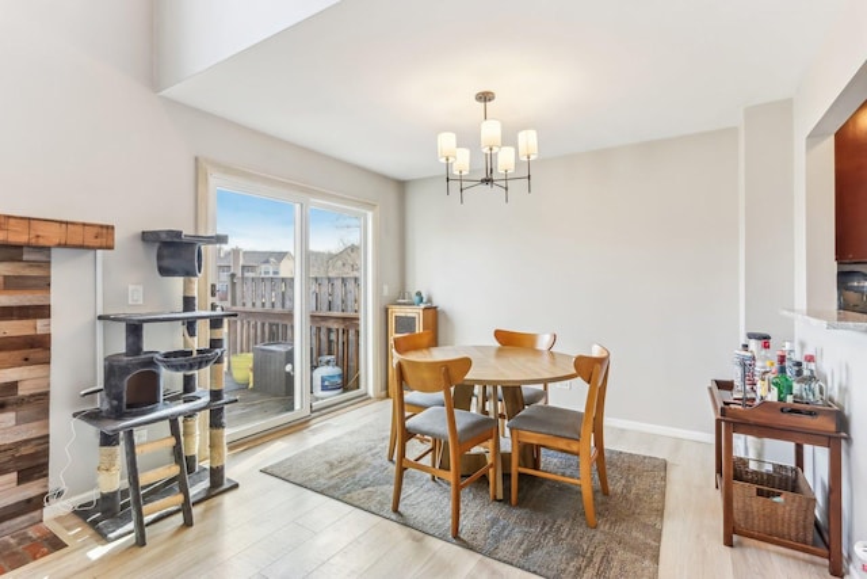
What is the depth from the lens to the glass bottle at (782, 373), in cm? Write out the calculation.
Opposite edges: (781, 350), (781, 402)
Actual size across the view ≈ 25.1 cm
Apparent size = 402 − 350 = 52 px
Focal length ≈ 430 px
Depth = focal length × actual size ÷ apparent size = 430 × 25.1 ÷ 52 = 207.6 cm
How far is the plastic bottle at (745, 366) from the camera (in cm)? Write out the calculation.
Opposite edges: (744, 344), (745, 393)
Actual size across the view ≈ 26.2 cm
Apparent size = √((745 − 744)² + (393 − 344)²) = 49 px
Depth = focal length × actual size ÷ apparent size = 430 × 26.2 ÷ 49 = 229.9 cm
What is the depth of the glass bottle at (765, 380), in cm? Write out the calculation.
Opposite edges: (766, 361), (767, 400)
Actual size across the view ≈ 20.1 cm
Apparent size = √((767 − 766)² + (400 − 361)²) = 39 px
Depth = focal length × actual size ÷ apparent size = 430 × 20.1 ÷ 39 = 221.6 cm
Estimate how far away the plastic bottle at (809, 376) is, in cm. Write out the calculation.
Opposite edges: (809, 353), (809, 403)
Actual size across the view ≈ 23.9 cm
Apparent size = 403 − 353 = 50 px
Depth = focal length × actual size ÷ apparent size = 430 × 23.9 ÷ 50 = 205.5 cm
